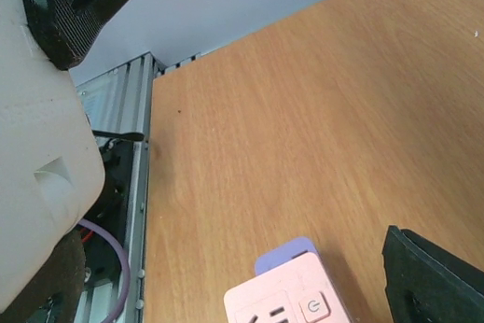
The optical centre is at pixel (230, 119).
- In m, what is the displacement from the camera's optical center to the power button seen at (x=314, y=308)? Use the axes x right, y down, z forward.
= (0.042, 0.093, 0.180)
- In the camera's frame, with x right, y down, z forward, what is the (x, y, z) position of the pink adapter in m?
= (0.031, 0.096, 0.187)
